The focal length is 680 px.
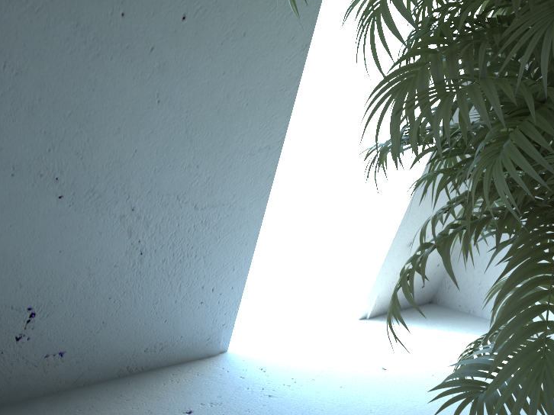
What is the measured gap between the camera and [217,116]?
1999 millimetres

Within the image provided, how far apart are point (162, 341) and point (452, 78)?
6.53ft

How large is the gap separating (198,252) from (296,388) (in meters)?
0.60

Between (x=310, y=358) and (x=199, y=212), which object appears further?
(x=310, y=358)

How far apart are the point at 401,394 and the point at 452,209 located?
1361 millimetres

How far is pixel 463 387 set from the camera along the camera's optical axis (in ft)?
3.52

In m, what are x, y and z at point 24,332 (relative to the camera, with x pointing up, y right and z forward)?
(-0.42, -0.85, 2.26)

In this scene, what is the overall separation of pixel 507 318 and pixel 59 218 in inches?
56.7

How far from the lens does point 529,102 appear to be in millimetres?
870

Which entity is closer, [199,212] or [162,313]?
[199,212]

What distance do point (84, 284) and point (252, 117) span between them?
2.60 ft

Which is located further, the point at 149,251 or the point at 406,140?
the point at 149,251

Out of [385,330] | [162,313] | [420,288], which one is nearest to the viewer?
[162,313]

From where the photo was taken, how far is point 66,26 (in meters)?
1.61

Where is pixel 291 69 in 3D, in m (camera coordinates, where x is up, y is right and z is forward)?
(0.41, 0.04, 2.01)

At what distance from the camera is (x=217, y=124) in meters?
2.02

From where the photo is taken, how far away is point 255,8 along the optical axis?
181 centimetres

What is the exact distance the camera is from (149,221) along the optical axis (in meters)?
2.17

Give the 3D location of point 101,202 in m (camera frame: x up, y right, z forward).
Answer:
(0.01, -0.53, 2.03)

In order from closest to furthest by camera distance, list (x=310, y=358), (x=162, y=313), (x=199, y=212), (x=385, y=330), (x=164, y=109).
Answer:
(x=164, y=109)
(x=199, y=212)
(x=162, y=313)
(x=310, y=358)
(x=385, y=330)

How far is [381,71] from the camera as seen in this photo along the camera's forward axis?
0.95 metres

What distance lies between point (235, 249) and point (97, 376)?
2.46 feet

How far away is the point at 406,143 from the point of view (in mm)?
1289
